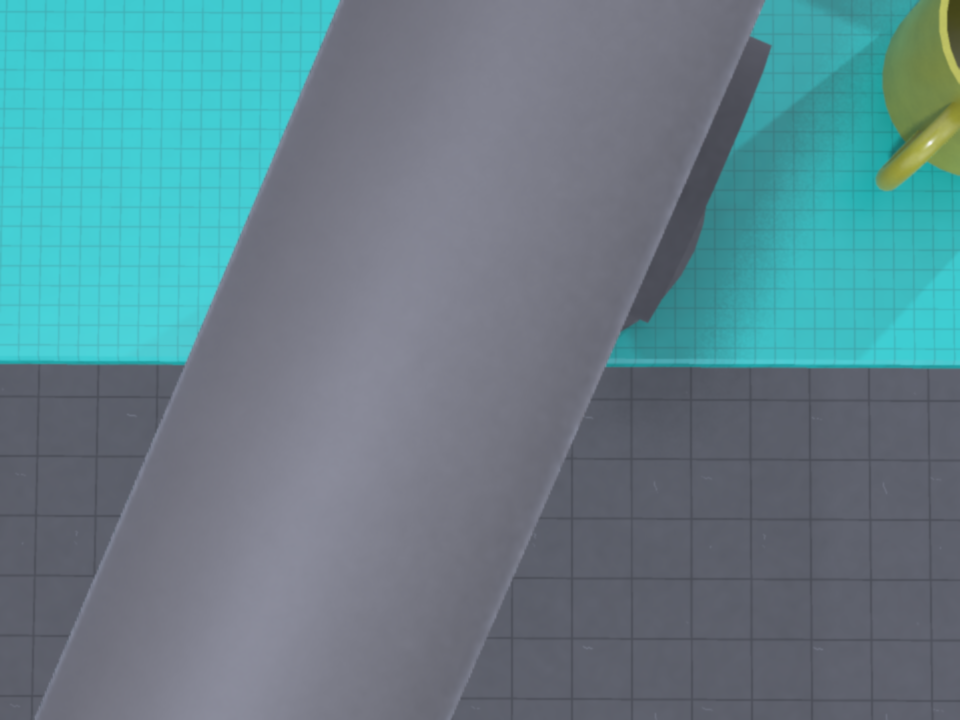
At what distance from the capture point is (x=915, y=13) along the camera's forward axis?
2.603 feet

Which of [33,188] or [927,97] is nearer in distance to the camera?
[927,97]

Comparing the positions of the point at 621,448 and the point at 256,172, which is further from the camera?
the point at 621,448

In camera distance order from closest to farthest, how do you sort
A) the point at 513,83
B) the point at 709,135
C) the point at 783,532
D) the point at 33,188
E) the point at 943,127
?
the point at 513,83 → the point at 709,135 → the point at 943,127 → the point at 33,188 → the point at 783,532

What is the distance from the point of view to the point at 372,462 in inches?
14.15

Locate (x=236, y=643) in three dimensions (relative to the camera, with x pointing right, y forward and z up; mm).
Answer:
(-48, 362, -55)

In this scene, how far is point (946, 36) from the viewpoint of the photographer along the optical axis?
2.416ft

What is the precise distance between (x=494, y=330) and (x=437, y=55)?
0.178 ft

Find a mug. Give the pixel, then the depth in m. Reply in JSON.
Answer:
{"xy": [924, 91], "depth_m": 0.778}

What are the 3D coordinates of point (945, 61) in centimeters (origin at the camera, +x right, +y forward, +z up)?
(18.5, 73.8, 11.9)

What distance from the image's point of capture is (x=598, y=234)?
368mm

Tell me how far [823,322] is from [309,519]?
512 millimetres

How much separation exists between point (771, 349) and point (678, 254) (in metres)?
0.227

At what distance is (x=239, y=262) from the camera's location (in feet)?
1.247

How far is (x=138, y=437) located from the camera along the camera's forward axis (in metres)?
1.760

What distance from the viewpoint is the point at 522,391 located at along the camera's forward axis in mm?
367

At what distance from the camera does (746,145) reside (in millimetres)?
840

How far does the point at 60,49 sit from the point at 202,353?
502 millimetres
